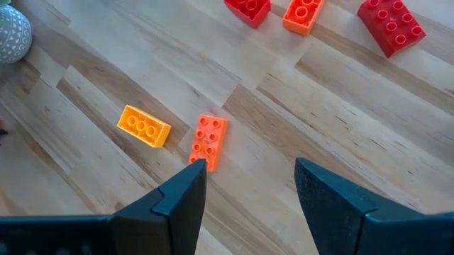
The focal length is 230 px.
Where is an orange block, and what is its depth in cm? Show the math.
Pixel: (137, 122)
Edges: (121, 116), (166, 138)
Span in pixels = √((166 − 121)² + (138 − 116)²) = 50 px
Real span ≈ 6.6 cm
Distance = focal length × real span ÷ span in pixels = 230 × 6.6 ÷ 50 = 30.4 cm
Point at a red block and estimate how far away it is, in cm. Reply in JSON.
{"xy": [393, 25], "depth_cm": 23.5}
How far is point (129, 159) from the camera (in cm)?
31.8
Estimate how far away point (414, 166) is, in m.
0.238
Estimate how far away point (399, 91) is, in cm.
24.8
